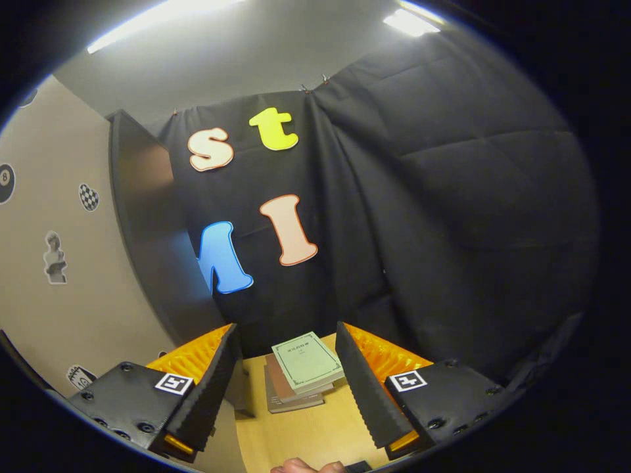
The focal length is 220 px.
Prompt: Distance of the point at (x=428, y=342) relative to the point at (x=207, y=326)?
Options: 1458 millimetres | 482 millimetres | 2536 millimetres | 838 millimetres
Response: 838 millimetres

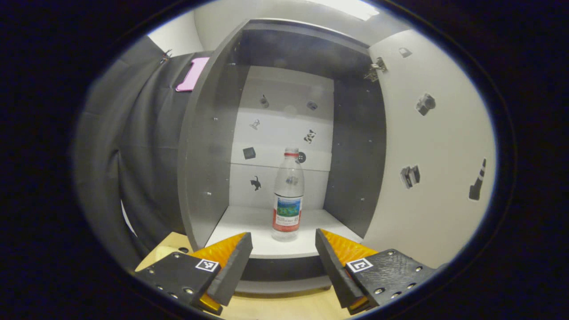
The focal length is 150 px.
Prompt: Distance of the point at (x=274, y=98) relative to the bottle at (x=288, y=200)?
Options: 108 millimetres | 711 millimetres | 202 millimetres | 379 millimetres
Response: 379 millimetres

